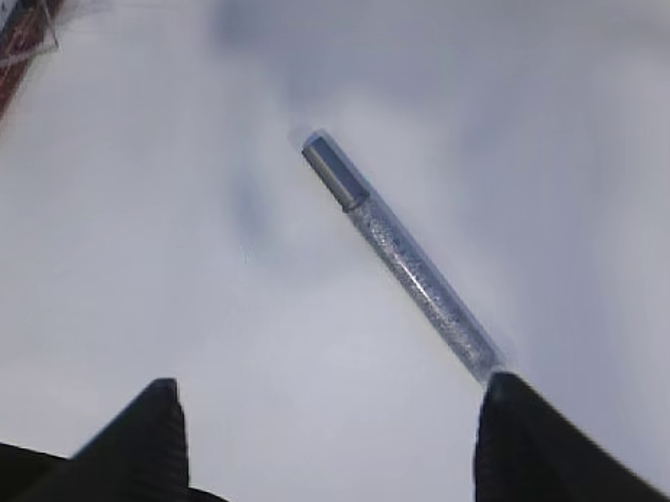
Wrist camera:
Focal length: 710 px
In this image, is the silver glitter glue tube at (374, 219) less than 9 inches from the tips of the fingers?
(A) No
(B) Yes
(B) Yes
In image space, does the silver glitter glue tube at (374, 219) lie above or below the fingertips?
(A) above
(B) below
(A) above
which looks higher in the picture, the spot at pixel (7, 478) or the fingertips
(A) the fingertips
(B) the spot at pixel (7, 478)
(A) the fingertips
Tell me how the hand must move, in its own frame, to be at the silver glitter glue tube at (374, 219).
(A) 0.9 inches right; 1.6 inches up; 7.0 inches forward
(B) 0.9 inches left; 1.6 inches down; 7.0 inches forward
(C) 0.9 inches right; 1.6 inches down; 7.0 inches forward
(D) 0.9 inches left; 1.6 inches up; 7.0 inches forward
(C) 0.9 inches right; 1.6 inches down; 7.0 inches forward
